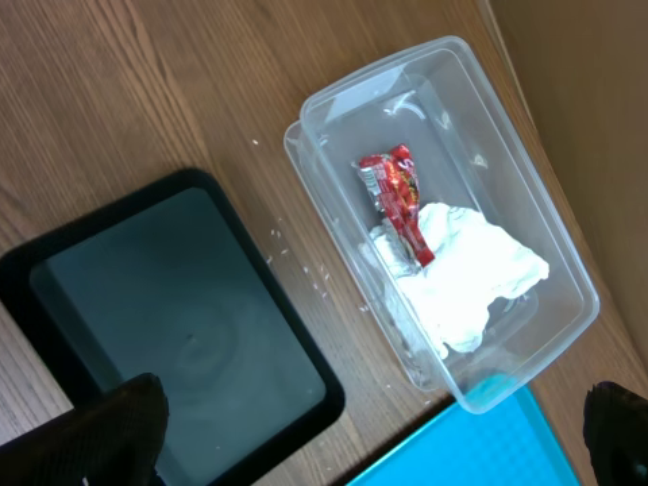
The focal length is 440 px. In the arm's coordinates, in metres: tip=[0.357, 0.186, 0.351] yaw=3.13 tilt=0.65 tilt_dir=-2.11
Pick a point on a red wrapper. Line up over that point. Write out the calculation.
Red wrapper: pixel (386, 169)
Spot straight below the gripper: (246, 310)
Offset right in the image: about 0.138 m
Offset up in the image: about 0.150 m
Image right, in the arm's axes = (cos(yaw), sin(yaw)) = (cos(3.13), sin(3.13)) = (-1.000, 0.012)
Image up, in the arm's axes = (-sin(yaw), cos(yaw)) = (-0.012, -1.000)
Move = offset right * image right + offset up * image up = 0.138 * (-1.000, 0.012) + 0.150 * (-0.012, -1.000) = (-0.140, -0.148) m
New position = tip + move = (0.357, 0.186) + (-0.140, -0.148) = (0.217, 0.038) m
Length of the move = sqrt((-0.140)^2 + (-0.148)^2) = 0.204 m
Lined up before moving (within 0.02 m)? 0.204 >= 0.02, so no
